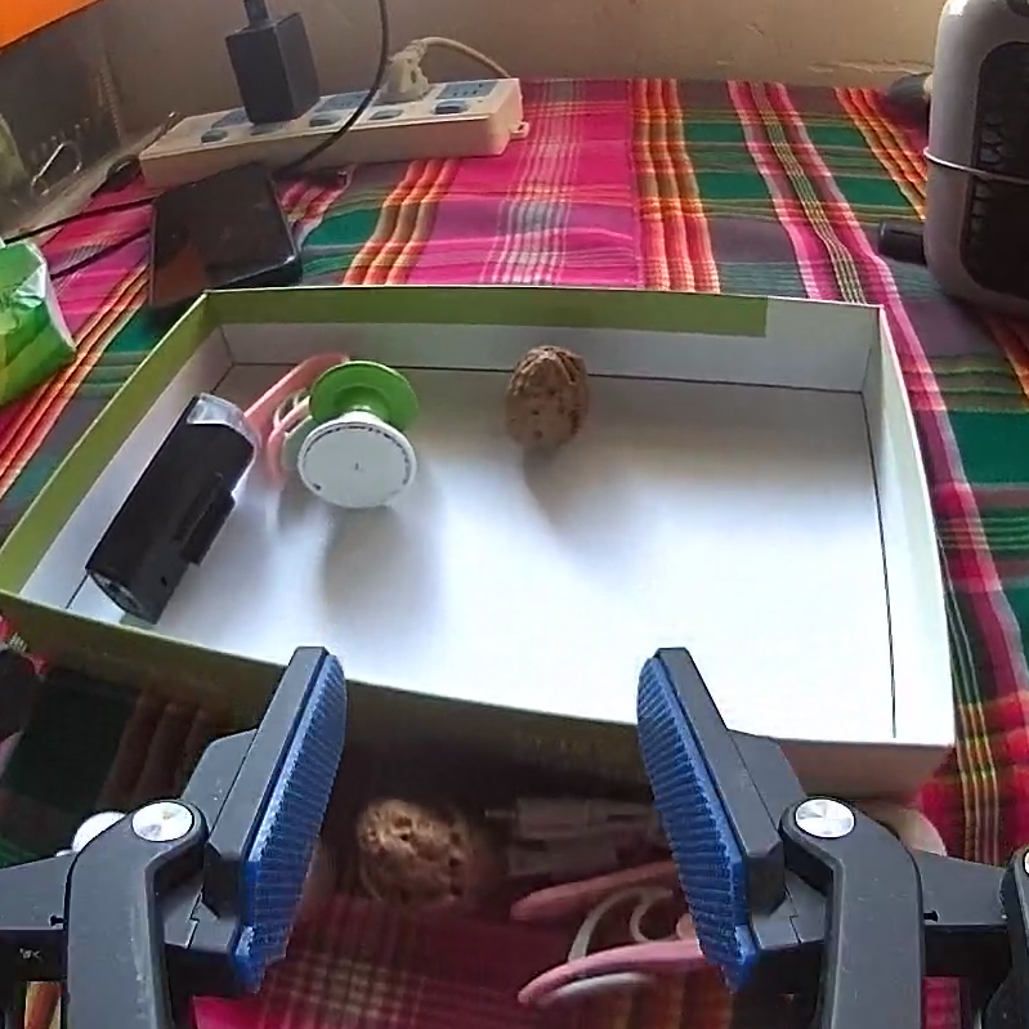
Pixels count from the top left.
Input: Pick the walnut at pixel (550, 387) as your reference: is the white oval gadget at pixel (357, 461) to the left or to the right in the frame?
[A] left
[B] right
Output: A
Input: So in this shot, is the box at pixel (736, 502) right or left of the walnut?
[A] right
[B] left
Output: A
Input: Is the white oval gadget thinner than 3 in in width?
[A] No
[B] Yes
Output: B
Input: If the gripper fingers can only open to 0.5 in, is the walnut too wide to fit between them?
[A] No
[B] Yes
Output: B
